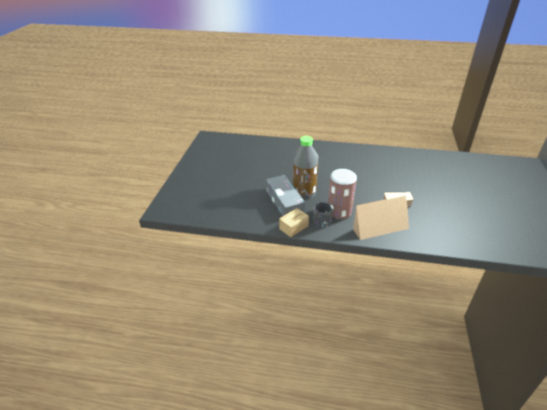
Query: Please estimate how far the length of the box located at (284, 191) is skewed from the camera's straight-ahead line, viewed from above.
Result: Roughly 21 degrees
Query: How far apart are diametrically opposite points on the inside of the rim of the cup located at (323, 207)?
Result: Roughly 44 mm
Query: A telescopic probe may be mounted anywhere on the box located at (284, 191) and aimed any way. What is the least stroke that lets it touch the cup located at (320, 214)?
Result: Roughly 29 mm
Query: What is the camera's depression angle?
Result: Roughly 39 degrees
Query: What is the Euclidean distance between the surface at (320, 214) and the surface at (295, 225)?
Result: Roughly 70 mm
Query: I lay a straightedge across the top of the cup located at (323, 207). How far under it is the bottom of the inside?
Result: Roughly 44 mm
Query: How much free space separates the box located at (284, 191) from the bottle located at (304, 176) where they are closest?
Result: Roughly 8 mm
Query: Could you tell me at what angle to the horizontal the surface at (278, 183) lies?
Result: Roughly 0 degrees
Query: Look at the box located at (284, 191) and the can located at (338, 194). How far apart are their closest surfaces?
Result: Roughly 63 mm
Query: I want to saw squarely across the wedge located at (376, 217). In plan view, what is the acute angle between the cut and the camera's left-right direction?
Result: Roughly 74 degrees
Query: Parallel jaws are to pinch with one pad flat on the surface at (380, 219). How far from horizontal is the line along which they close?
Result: Roughly 28 degrees
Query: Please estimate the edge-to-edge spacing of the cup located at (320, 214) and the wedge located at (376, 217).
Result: Roughly 59 mm
